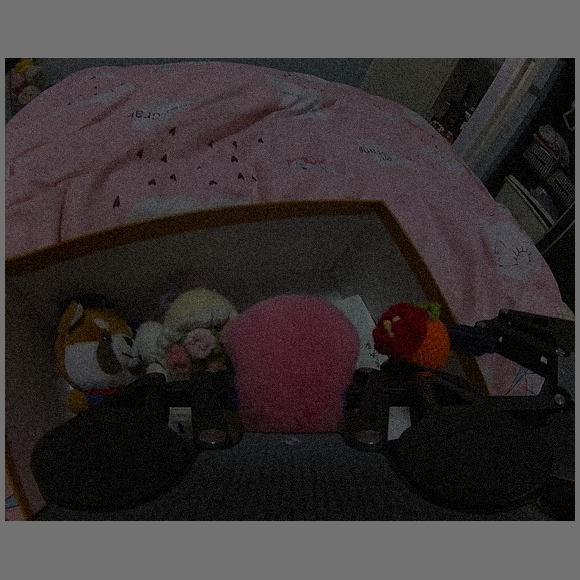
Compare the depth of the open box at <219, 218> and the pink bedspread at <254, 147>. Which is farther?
Farther: the pink bedspread

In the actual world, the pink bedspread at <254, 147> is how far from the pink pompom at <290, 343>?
Estimated: 0.383 m.

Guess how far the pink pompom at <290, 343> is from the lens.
Approximately 0.098 m.

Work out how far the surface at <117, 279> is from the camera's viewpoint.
0.154 m, roughly.

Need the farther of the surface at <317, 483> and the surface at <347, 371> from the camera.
I'd go with the surface at <347, 371>.

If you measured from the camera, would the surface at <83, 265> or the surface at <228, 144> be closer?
That would be the surface at <83, 265>.

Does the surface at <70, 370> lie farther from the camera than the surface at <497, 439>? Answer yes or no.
Yes

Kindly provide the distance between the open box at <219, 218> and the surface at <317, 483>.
It comes to 0.149 m.

